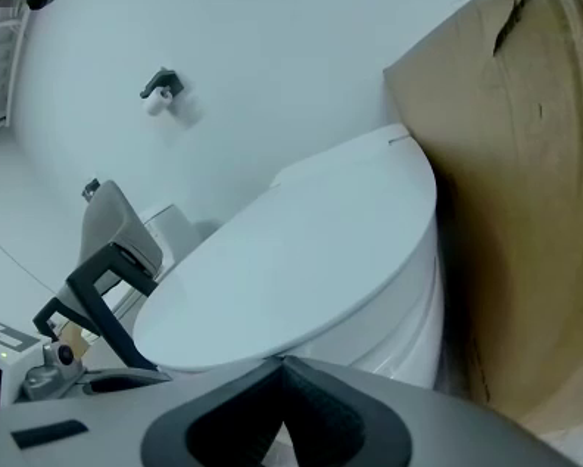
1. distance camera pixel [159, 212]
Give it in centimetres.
96.0 cm.
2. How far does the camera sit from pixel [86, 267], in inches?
11.1 in.
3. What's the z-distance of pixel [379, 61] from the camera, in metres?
0.619 m.
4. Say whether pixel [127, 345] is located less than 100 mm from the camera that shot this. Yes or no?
No.
